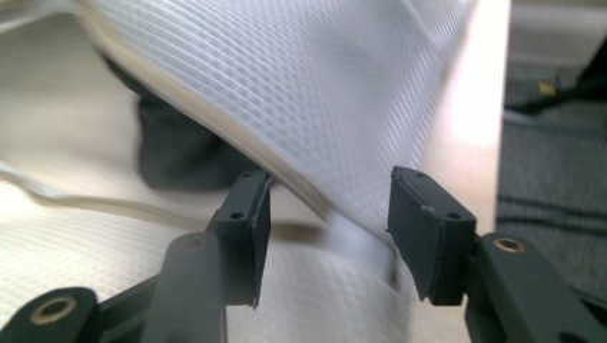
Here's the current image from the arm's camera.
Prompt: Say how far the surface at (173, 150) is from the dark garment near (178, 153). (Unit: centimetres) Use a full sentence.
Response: From the surface at (173, 150) to the dark garment near (178, 153) it is 0.3 centimetres.

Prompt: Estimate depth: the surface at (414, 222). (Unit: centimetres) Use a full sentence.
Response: The surface at (414, 222) appears at a camera distance of 8.4 centimetres.

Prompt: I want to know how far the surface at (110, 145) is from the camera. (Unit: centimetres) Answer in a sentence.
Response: The distance from the camera to the surface at (110, 145) comes out to 21.4 centimetres.

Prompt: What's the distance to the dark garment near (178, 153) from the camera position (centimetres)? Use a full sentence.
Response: The camera is separated from the dark garment near (178, 153) by 18.3 centimetres.

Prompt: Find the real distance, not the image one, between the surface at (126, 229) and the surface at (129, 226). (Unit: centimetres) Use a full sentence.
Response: A string stretched from the surface at (126, 229) to the surface at (129, 226) would measure 0.2 centimetres.

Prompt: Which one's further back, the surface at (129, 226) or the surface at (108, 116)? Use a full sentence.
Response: Between the surface at (129, 226) and the surface at (108, 116), the greater distance from the camera belongs to the surface at (108, 116).

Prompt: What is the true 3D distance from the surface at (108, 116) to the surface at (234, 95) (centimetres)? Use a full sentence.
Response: A straight line from the surface at (108, 116) to the surface at (234, 95) would be 19.4 centimetres long.

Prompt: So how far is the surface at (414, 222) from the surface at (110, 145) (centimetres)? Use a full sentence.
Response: Going straight from the surface at (414, 222) to the surface at (110, 145) covers 21.1 centimetres.

